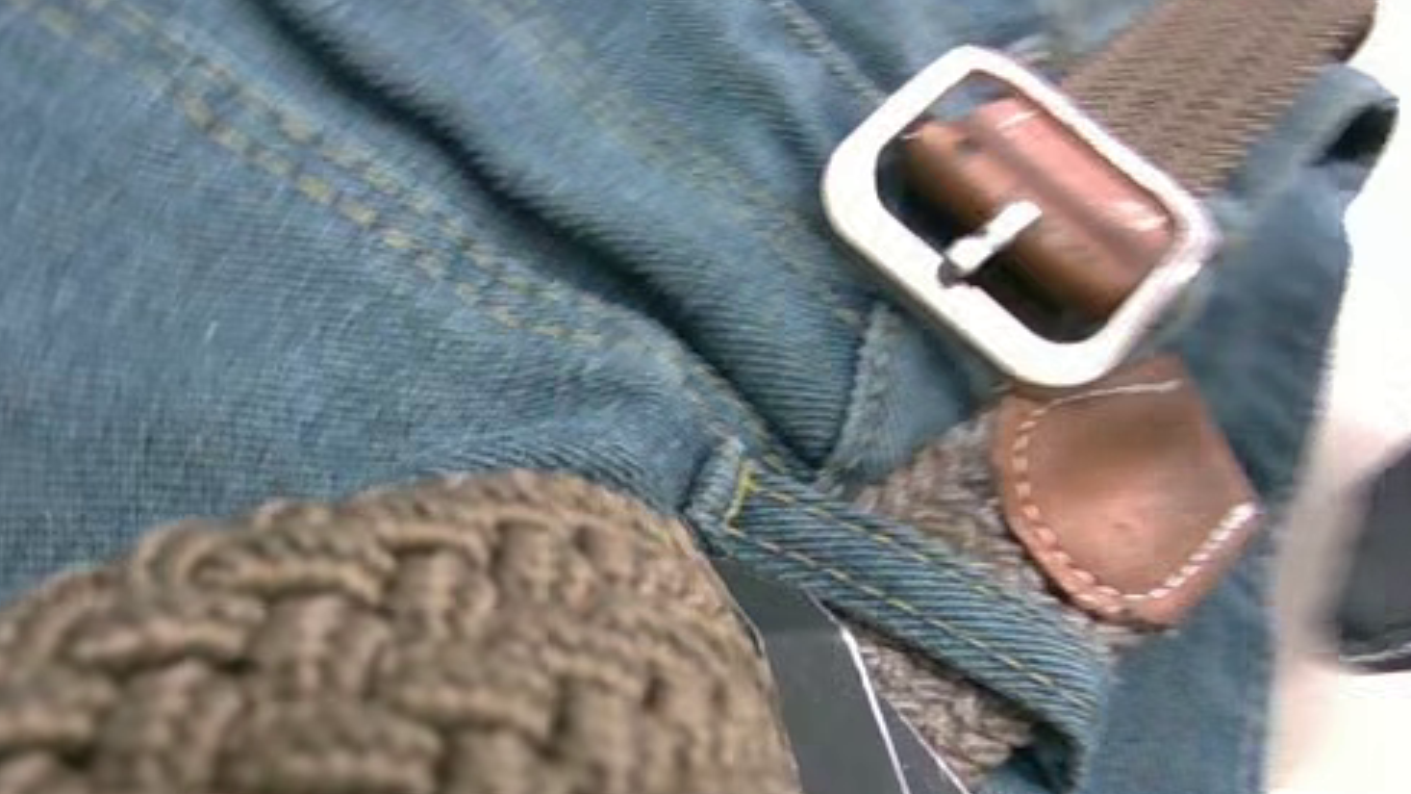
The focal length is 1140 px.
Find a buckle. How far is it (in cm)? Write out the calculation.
Pixel: (1063, 206)
Edges: (878, 107), (1150, 326)
Size in pixels = √((1150 - 878)² + (326 - 107)²) = 349 px
Physical size ≈ 3.7 cm
Distance from the camera = focal length × physical size / size in pixels = 1140 × 3.7 / 349 = 12.1 cm
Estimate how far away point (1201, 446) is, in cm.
11.5
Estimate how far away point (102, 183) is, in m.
0.094
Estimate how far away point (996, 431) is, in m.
0.111
